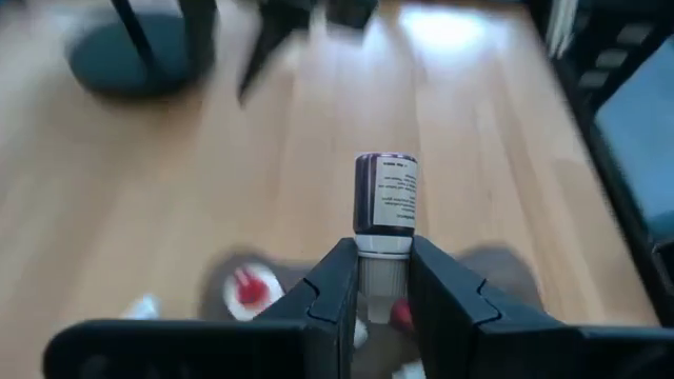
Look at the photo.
The camera's distance to the bottle located at (384, 196) comes out to 96 mm.
The span of the bottle located at (384, 196) from edge to edge is 16 mm.
The estimated length of the bottle located at (384, 196) is 50 mm.
